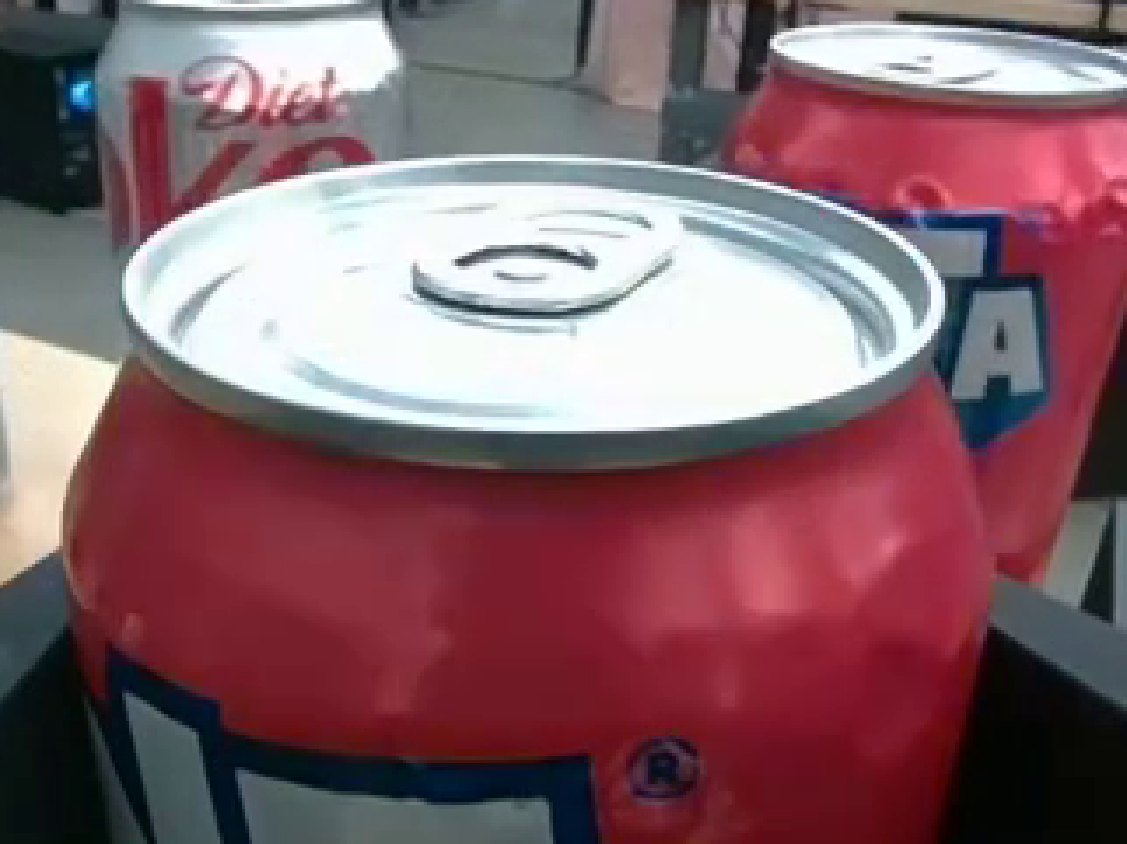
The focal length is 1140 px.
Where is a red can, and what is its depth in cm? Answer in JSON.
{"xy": [533, 562], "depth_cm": 5.7}
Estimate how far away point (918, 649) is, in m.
0.065
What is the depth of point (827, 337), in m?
0.070
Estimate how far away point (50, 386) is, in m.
0.336
